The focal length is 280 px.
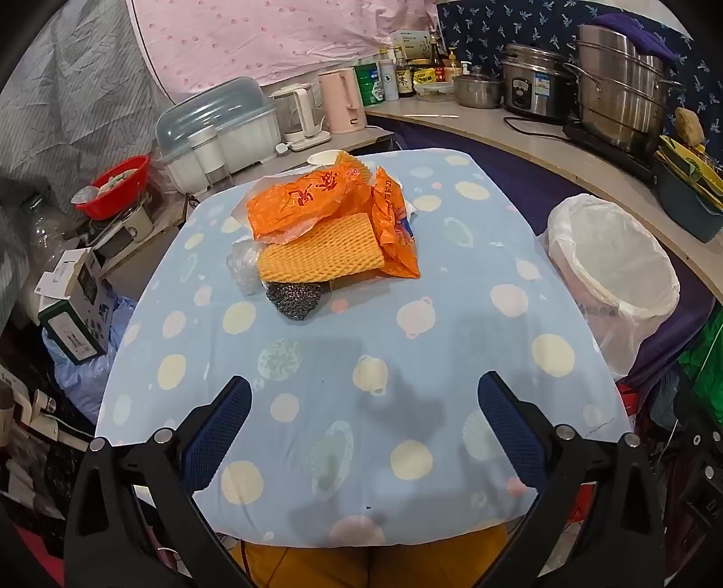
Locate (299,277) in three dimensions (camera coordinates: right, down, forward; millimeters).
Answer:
(-61, -16, 264)

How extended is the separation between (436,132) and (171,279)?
2.621ft

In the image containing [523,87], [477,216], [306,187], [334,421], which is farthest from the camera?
[523,87]

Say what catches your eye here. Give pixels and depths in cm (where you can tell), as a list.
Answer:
- clear bag (610, 267)
- clear crumpled wrapper (242, 267)
- blue dotted tablecloth (344, 362): 26.6 cm
- covered dish rack (222, 131): 63.4 cm
- steel wool scourer (294, 296): 27.9 cm
- yellow foam fruit net (321, 249)

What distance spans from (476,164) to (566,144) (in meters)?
0.305

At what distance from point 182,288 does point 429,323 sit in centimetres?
38.3

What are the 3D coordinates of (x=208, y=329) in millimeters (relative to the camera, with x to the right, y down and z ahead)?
(-200, 46, 321)

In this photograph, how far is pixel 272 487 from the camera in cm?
19.0

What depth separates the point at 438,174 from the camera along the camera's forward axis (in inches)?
18.99

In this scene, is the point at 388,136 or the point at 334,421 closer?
the point at 334,421

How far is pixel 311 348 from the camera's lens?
0.282m

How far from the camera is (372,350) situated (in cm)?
27.1

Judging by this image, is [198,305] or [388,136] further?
[388,136]

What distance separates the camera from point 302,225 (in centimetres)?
28.0

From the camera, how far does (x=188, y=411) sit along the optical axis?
246 mm

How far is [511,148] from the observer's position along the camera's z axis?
49.1 cm

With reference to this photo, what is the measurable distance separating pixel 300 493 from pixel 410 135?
3.301 ft

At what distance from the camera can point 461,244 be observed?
0.352m
